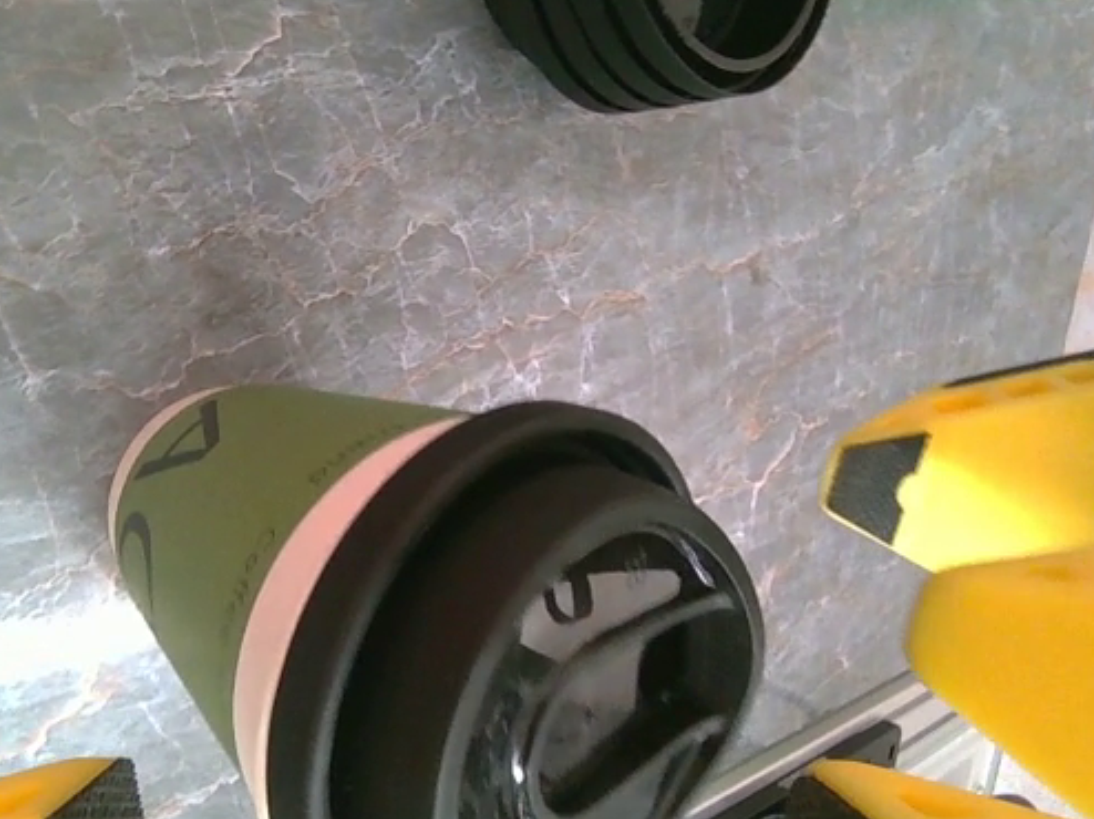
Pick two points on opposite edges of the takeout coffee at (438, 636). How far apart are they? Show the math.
Physical size ≈ 7.4 cm
Opposite edges: (229, 750), (689, 501)
Size in the image = √((689 − 229)² + (750 − 501)²) = 523 px
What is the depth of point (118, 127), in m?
0.18
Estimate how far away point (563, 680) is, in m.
0.12
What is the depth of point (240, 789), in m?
0.24
